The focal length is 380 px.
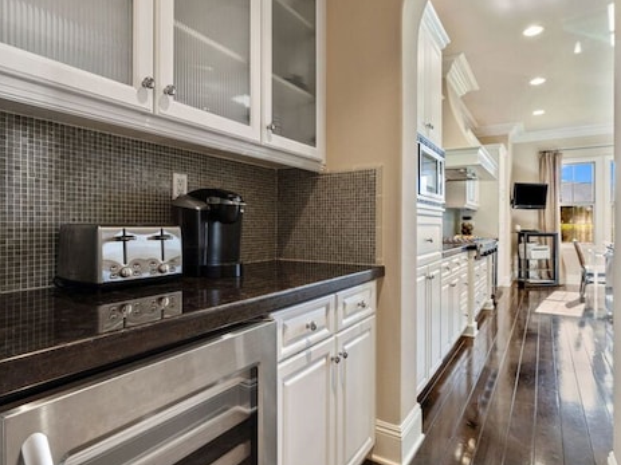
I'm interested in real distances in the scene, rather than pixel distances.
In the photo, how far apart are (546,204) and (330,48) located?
6.89 meters

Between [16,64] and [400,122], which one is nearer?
[16,64]

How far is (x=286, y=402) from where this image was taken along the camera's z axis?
1.16m

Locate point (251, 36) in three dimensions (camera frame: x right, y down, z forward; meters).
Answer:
(-0.23, -0.77, 1.51)

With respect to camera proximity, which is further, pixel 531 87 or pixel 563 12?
pixel 531 87

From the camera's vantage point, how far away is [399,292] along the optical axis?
1.75 metres

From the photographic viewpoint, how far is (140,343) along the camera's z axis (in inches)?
29.3

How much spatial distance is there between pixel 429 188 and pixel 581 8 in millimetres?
2237

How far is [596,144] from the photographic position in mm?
6940

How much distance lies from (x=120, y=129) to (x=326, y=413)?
119 centimetres

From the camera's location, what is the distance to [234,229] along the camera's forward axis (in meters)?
1.52

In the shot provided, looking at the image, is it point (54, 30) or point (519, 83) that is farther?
point (519, 83)

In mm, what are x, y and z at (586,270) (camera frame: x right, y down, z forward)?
(4193, 568, 5651)

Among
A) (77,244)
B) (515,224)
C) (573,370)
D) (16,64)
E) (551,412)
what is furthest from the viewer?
(515,224)

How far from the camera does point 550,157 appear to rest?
7303mm

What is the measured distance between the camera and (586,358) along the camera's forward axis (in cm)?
306

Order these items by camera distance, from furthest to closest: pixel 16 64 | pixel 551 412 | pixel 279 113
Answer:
1. pixel 551 412
2. pixel 279 113
3. pixel 16 64

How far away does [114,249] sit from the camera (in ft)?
3.63

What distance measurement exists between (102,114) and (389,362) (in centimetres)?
148

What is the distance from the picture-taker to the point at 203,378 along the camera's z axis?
86 cm

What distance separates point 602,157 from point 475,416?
706 centimetres

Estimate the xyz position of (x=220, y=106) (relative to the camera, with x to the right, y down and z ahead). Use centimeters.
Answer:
(-32, -46, 140)

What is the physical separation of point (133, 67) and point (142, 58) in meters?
0.04
